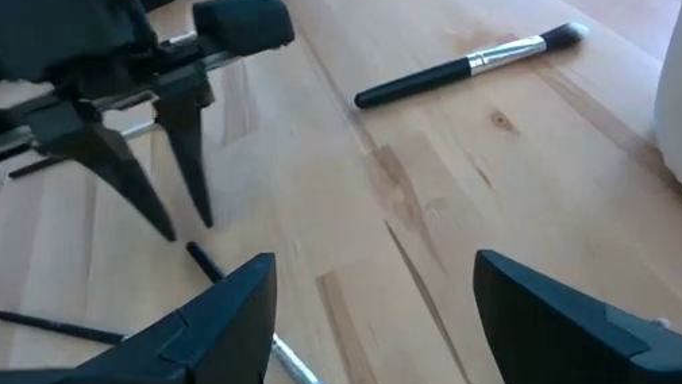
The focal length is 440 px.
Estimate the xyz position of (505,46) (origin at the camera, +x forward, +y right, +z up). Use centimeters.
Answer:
(27.0, 10.1, 8.9)

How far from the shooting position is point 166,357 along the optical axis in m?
0.059

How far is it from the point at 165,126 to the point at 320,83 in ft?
0.411

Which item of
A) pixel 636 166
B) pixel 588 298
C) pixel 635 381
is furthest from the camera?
pixel 636 166

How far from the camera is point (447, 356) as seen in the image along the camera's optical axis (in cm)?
17.9

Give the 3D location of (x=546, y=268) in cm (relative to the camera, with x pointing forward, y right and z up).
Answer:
(18.9, 8.9, -3.3)

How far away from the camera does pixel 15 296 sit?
272 mm

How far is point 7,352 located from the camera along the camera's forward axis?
0.808 ft

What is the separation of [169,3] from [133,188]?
34.0 centimetres

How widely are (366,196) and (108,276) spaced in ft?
0.527

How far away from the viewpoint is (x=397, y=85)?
0.908ft

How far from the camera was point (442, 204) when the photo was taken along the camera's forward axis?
224mm

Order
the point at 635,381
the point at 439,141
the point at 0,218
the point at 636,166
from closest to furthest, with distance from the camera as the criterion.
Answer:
the point at 635,381 < the point at 636,166 < the point at 439,141 < the point at 0,218

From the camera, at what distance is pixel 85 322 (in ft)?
0.800

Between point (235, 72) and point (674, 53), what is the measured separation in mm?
291

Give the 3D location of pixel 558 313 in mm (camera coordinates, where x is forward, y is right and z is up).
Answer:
(73, 36, -20)

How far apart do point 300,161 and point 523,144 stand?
129 mm

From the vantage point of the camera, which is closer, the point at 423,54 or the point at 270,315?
the point at 270,315

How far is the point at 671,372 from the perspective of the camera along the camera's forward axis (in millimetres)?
54

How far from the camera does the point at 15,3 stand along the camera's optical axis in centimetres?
15.6

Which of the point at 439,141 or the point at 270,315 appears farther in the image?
the point at 439,141

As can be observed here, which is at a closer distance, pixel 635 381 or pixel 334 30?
pixel 635 381

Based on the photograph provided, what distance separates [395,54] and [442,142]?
9.5 centimetres
